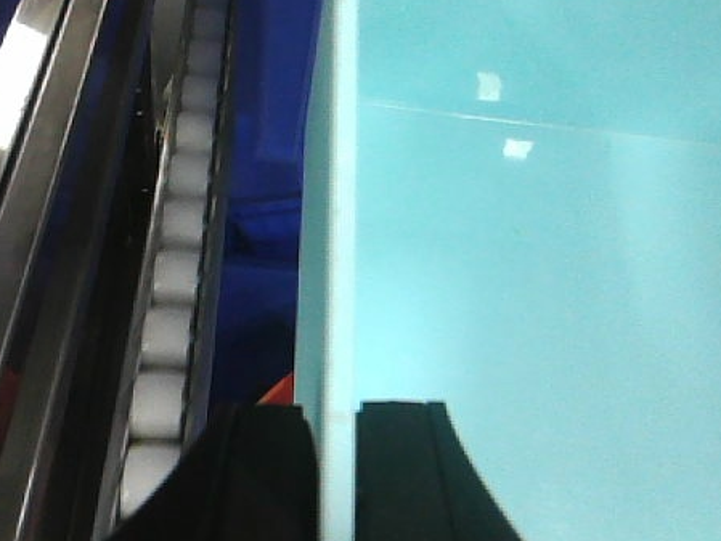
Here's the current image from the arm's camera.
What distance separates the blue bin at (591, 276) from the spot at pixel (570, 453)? 4.9 centimetres.
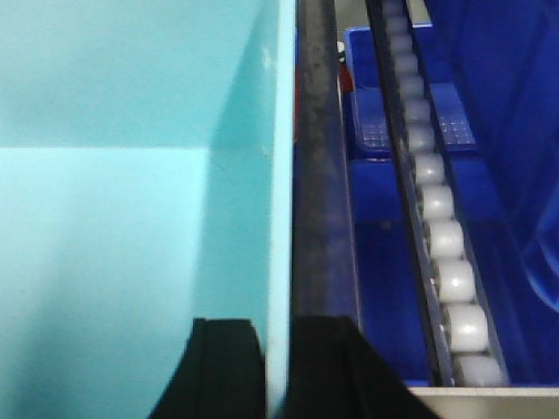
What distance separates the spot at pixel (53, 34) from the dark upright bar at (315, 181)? 21.0 centimetres.
